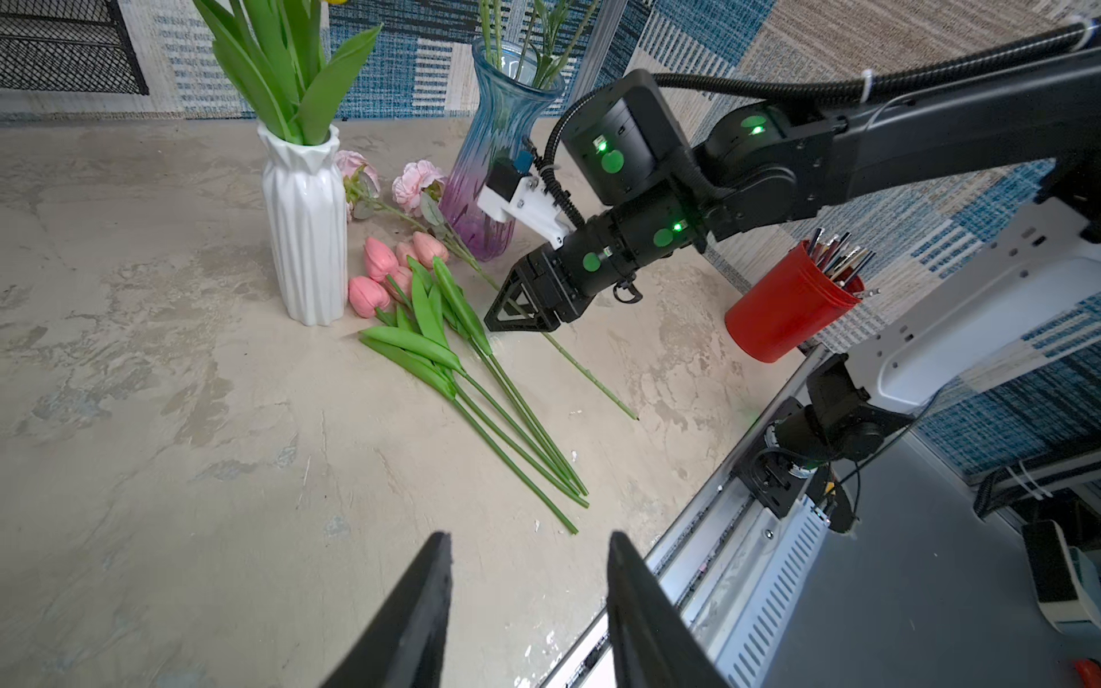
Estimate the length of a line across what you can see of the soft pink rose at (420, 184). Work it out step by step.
Physical span ≈ 7.0 cm
Opposite edges: (402, 208), (435, 165)
Span in the image = √((435 - 402)² + (208 - 165)²) = 54 px
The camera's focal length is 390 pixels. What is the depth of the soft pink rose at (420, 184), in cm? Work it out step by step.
Depth = focal length × physical span / span in the image = 390 × 7.0 / 54 = 50.6 cm
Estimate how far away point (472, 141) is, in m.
0.433
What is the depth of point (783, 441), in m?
0.489
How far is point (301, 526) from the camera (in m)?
0.293
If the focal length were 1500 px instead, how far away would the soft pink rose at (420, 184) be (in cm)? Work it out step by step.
Depth = focal length × physical span / span in the image = 1500 × 7.0 / 54 = 194.4 cm
